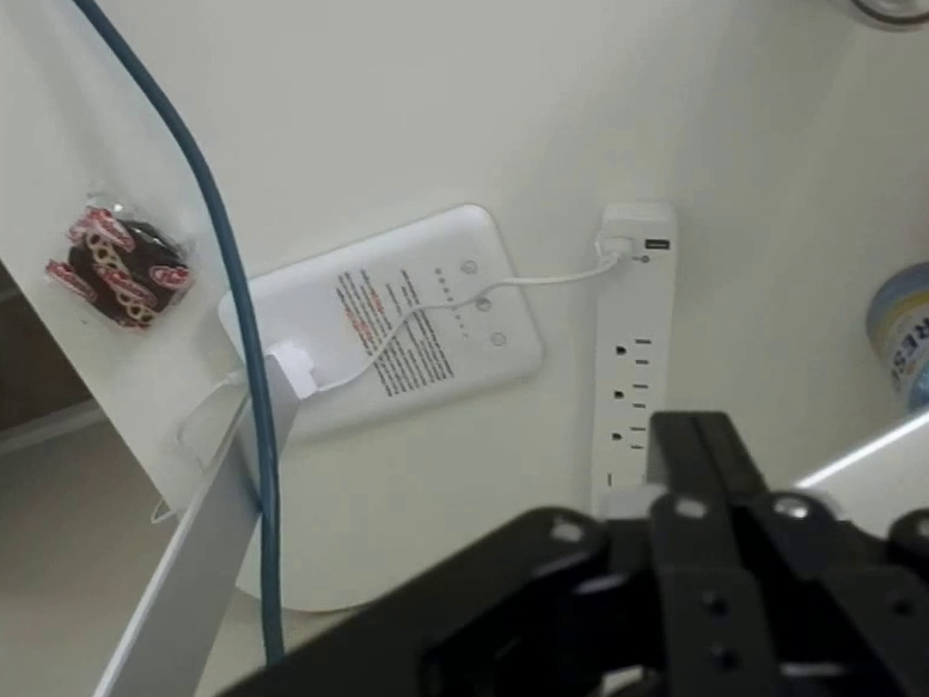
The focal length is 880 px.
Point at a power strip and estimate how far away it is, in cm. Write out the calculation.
Pixel: (635, 294)
Endpoints: (597, 354), (668, 356)
Size in the image = √((668 - 597)² + (356 - 354)²) = 71 px
True size ≈ 4.1 cm
Depth = focal length × true size / size in the image = 880 × 4.1 / 71 = 50.8 cm
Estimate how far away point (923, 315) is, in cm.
43.8
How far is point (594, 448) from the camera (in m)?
0.537
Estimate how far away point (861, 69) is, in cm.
44.3
